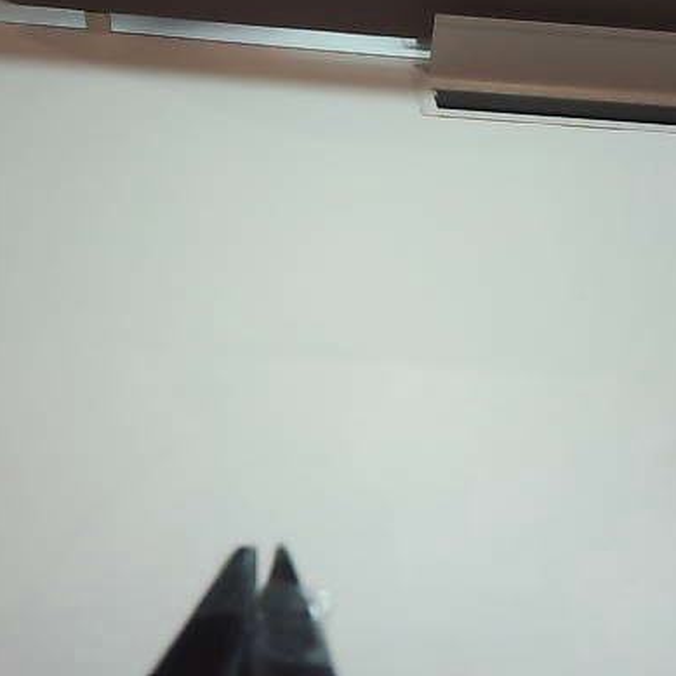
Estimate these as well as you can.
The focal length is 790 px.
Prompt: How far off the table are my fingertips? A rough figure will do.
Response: 0.15 meters.

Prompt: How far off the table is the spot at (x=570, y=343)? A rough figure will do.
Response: 0.00 meters.

